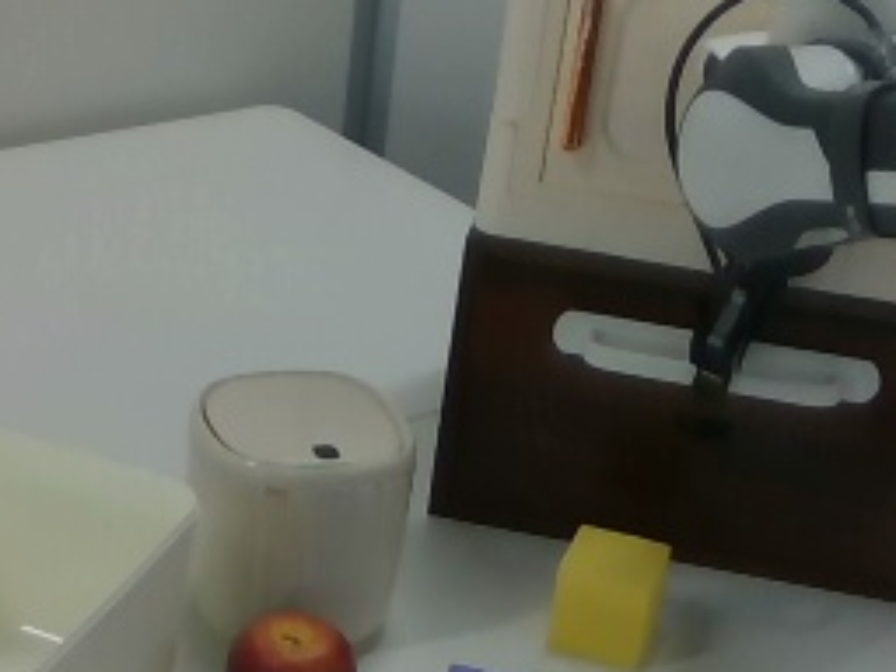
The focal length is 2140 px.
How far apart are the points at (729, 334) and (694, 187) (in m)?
0.21
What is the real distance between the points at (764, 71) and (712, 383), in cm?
33.7
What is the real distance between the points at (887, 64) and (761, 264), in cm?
20.5
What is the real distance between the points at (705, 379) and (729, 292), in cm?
9.3
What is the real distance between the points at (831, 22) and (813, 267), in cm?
17.6
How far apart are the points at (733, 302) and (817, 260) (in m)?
0.05
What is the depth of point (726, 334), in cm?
123.2
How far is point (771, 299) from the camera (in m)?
1.25
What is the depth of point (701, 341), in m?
1.24
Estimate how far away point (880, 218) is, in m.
0.94
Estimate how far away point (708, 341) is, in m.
1.24
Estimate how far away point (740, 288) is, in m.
1.23
